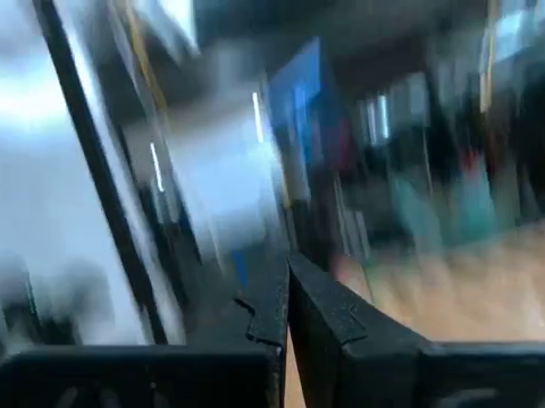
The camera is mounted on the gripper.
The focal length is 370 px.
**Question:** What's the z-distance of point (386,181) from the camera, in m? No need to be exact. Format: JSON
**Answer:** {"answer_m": 3.01}

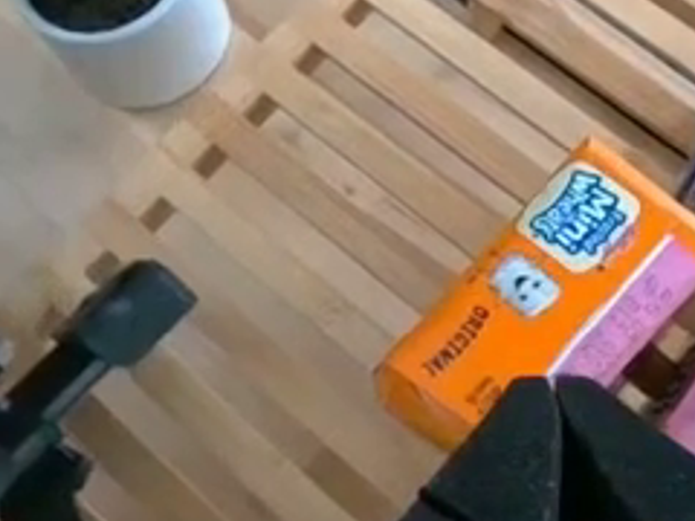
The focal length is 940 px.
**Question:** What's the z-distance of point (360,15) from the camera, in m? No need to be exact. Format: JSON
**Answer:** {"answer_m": 0.37}

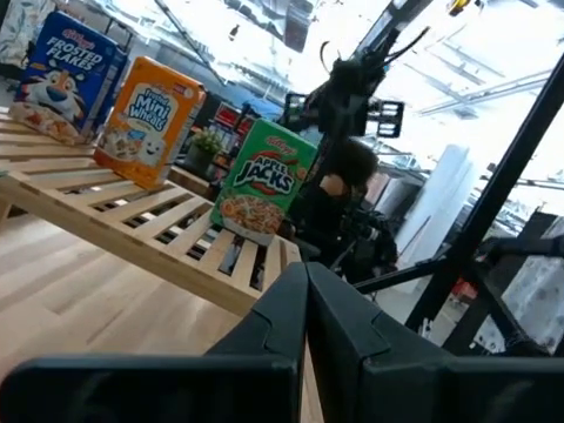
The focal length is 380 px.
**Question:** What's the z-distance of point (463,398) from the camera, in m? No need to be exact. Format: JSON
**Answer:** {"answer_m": 0.04}

